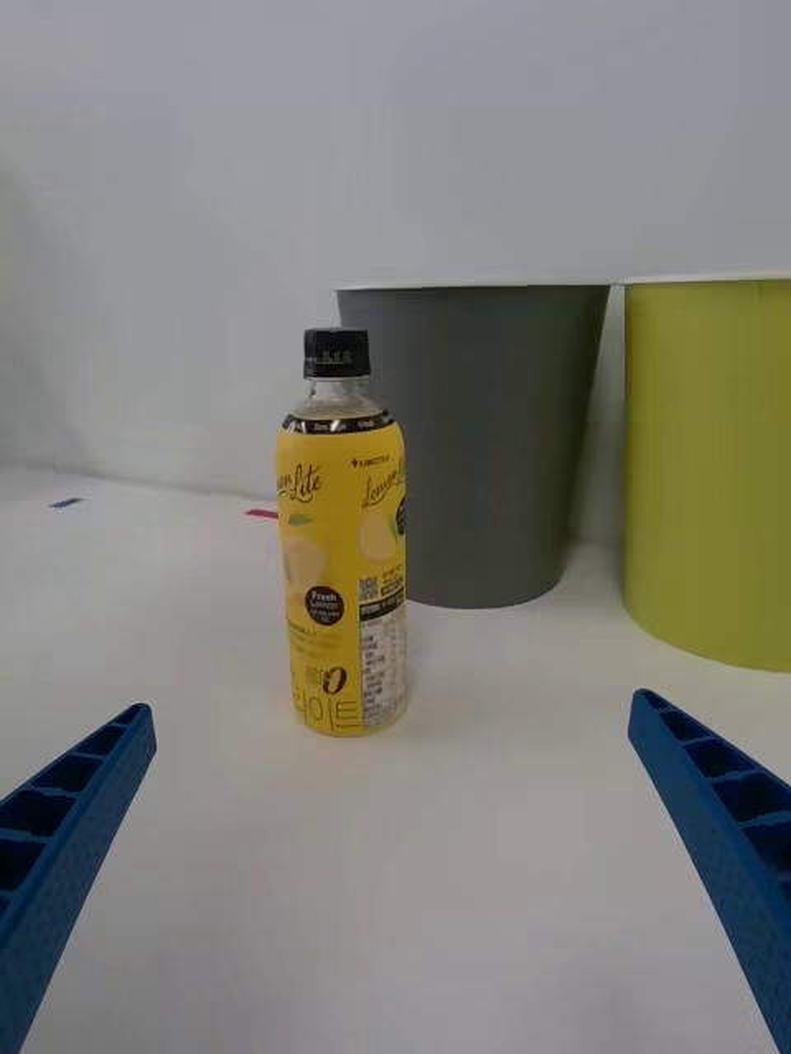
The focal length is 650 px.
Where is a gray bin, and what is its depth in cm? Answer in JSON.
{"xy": [472, 437], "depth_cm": 42.4}
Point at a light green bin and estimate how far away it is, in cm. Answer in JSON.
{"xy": [711, 471], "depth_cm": 36.7}
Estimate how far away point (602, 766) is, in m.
0.32
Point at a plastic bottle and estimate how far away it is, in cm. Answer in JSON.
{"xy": [343, 545], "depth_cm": 30.1}
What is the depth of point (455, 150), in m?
0.52
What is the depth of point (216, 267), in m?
0.67
